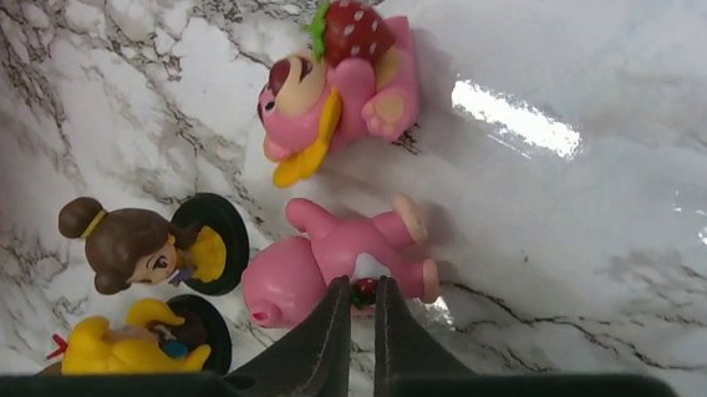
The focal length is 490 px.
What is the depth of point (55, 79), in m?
0.26
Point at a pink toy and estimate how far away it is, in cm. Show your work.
Location: (286, 279)
Opposite edges: (244, 271), (424, 239)
Apparent span = √((424 - 244)² + (271 - 239)²) = 183 px
Real span ≈ 6.2 cm
Depth = focal length · real span / apparent span = 490 · 6.2 / 183 = 16.6 cm
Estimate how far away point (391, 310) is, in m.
0.12
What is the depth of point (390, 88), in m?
0.14
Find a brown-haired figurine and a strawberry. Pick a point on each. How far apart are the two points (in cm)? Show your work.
Brown-haired figurine: at (198, 250), depth ≈ 20.1 cm
Strawberry: at (347, 29), depth ≈ 13.8 cm
Gap across the image ≈ 9.3 cm
Depth gap = 20.1 - 13.8 = 6.3 cm
Straight-line distance = √(gap across the image² + depth gap²) = √(9.3² + 6.3²) = 11.2 cm
